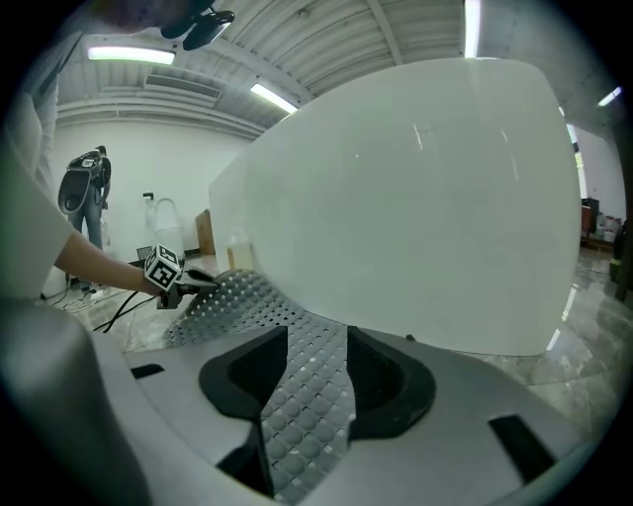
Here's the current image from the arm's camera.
Question: Looking at this photo, is the surface at 434,296 farther from the camera than the surface at 273,294? Reply YES or NO.
Answer: NO

Question: How far is the surface at 343,160 away from the surface at 273,294? Reply in plain English.
Answer: Straight-line distance, the surface at 343,160 to the surface at 273,294: 408 mm.

Question: How far into the scene is the surface at 397,238, counting from the camera? Use a full sentence.
Answer: From the viewpoint of this photo, the surface at 397,238 is 245 mm away.

Question: What distance is the surface at 439,256 from the camera at? Use a full sentence.
Answer: Measured from the camera, the surface at 439,256 is 206 mm away.

Question: I wonder if the surface at 188,171 is further away from the camera than the surface at 343,160. Reply YES or NO.
Answer: YES

Question: How far is the surface at 194,219 from where the picture was taken? Use a full sentence.
Answer: The distance from the camera to the surface at 194,219 is 2163 mm.

